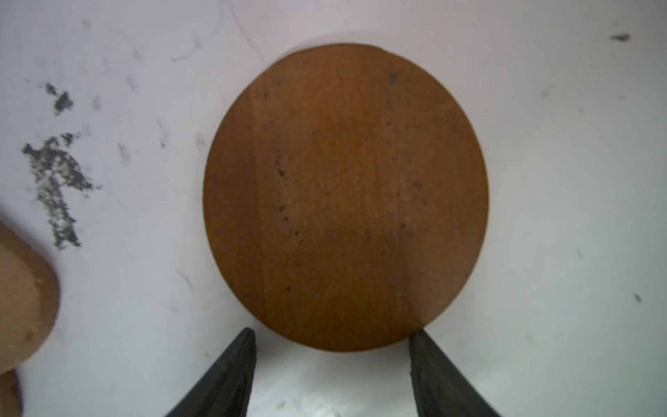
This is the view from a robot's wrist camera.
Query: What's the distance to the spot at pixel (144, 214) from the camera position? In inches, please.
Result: 4.0 inches.
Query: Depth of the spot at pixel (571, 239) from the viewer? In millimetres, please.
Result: 98 millimetres.
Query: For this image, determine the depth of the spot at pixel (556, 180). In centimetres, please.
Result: 9.9 centimetres.
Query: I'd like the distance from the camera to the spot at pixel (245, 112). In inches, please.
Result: 3.6 inches.
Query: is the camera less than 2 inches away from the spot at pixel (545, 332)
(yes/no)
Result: No.
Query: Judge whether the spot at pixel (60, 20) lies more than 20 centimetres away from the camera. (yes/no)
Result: No.
